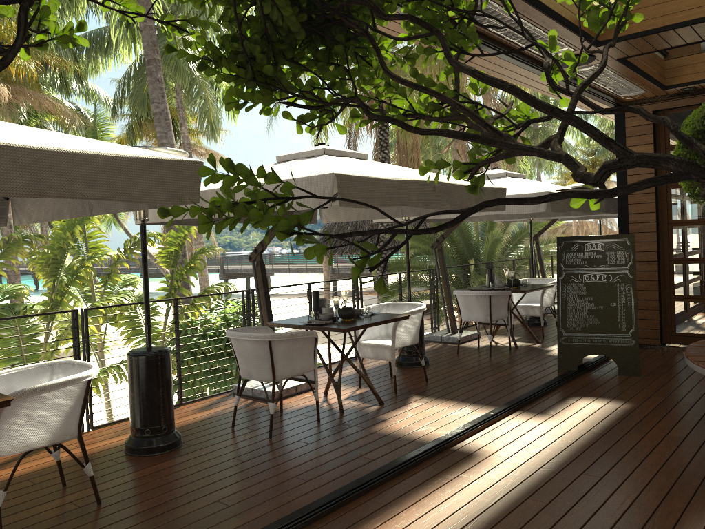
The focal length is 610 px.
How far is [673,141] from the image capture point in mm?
7276

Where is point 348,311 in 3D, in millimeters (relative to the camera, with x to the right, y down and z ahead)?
(-33, 514, 5330)

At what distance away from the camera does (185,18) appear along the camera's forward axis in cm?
107

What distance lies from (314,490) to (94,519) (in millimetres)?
1200

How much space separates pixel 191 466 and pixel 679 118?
6.60 meters

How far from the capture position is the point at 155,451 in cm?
428

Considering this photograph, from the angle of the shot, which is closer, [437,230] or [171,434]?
[437,230]

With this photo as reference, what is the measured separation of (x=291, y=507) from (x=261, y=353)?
4.67 ft

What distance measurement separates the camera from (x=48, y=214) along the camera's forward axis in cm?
419

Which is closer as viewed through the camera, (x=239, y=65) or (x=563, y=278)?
(x=239, y=65)

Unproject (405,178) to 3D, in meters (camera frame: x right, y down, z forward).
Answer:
(0.39, -0.54, 4.41)

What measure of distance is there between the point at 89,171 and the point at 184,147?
2311 cm

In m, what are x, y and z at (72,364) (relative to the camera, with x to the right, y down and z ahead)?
(-1.70, 0.68, 3.72)

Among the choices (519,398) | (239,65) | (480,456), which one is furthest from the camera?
(519,398)

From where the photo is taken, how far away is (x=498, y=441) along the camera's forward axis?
425 cm

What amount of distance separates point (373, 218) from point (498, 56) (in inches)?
87.0

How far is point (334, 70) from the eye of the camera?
3.60 feet

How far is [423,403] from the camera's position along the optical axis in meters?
5.33

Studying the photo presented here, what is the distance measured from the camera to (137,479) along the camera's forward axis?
3835 mm

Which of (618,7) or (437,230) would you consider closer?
(437,230)

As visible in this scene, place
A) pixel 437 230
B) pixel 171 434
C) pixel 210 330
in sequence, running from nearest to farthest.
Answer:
1. pixel 437 230
2. pixel 171 434
3. pixel 210 330

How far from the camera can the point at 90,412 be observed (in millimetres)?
4929

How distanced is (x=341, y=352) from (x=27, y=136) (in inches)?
133
